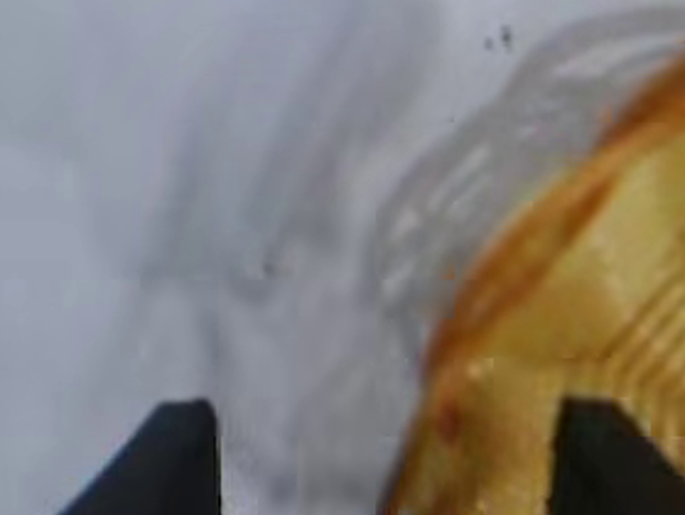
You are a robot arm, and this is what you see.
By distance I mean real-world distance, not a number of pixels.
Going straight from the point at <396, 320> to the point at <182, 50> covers 4.8 cm.
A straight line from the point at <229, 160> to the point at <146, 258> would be 1.8 cm long.
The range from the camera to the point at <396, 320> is 18.0 cm.
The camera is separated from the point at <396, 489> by 18.4 cm.
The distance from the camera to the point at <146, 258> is 17.7 cm.
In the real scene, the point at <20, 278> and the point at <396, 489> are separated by 6.1 cm, point to point.
